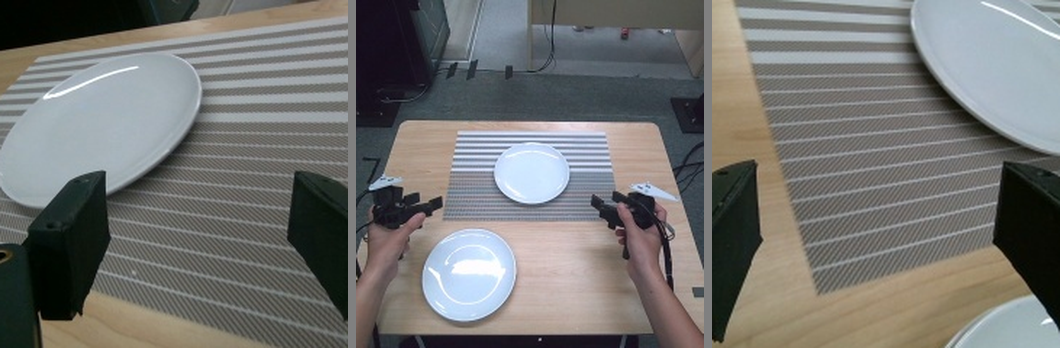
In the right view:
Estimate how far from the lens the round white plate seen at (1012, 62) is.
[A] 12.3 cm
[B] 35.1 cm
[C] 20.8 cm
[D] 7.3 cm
[B]

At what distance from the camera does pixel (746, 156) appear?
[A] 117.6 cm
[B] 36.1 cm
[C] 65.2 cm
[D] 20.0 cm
[D]

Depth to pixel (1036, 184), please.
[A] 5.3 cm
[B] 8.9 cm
[B]

